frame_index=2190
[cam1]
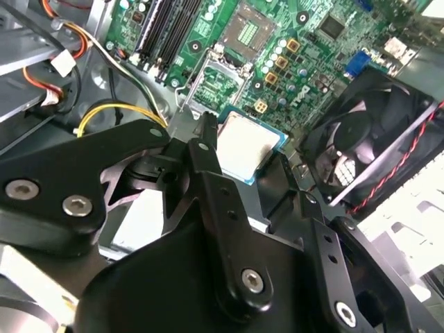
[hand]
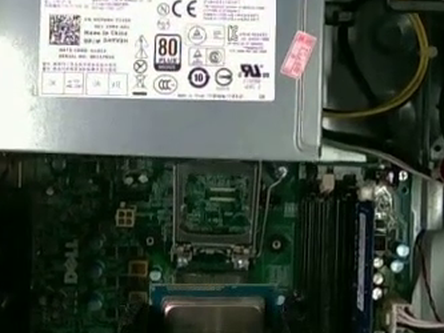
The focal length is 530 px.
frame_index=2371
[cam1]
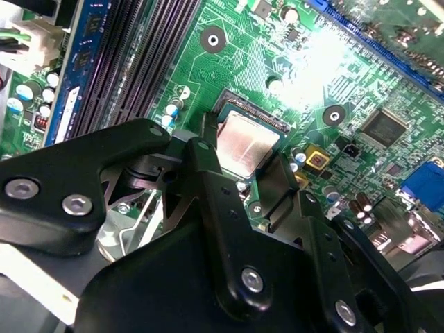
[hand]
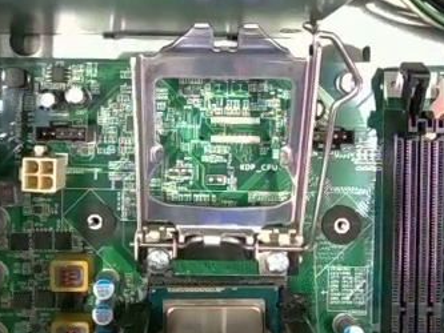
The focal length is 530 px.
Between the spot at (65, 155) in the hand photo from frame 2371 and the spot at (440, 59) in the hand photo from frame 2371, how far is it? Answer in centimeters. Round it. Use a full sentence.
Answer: Taking depth into account, the spot at (440, 59) in the hand photo from frame 2371 and the spot at (65, 155) in the hand photo from frame 2371 are 12 centimeters apart.
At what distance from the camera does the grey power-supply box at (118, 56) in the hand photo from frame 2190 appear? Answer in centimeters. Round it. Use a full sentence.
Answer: The grey power-supply box at (118, 56) in the hand photo from frame 2190 sits 17 centimeters from the camera.
